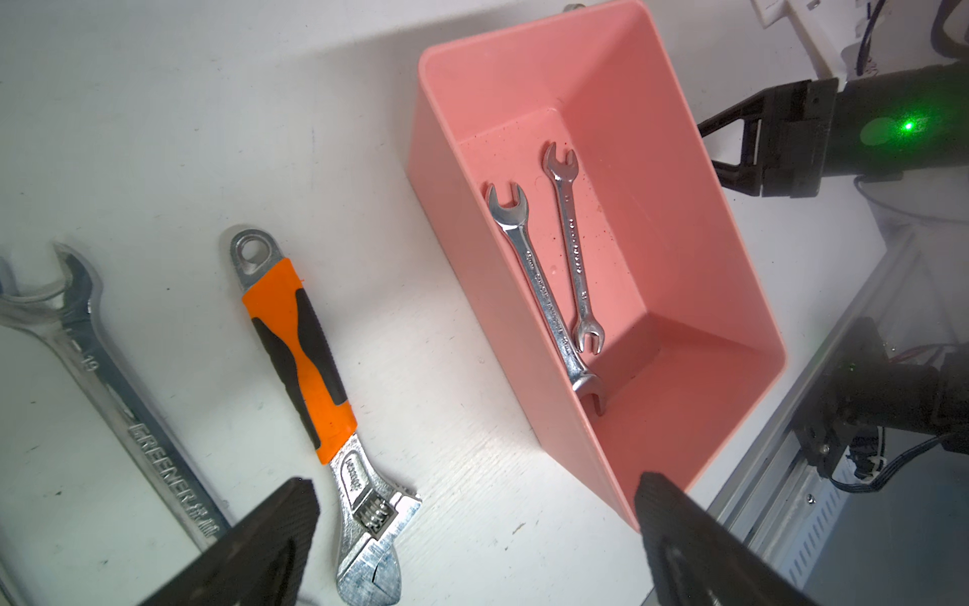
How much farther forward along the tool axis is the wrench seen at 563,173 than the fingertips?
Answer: Roughly 20.9 cm.
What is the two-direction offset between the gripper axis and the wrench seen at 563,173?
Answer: Right by 6.4 cm / up by 5.1 cm.
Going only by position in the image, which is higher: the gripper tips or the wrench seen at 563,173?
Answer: The wrench seen at 563,173.
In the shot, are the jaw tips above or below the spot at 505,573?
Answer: Above.
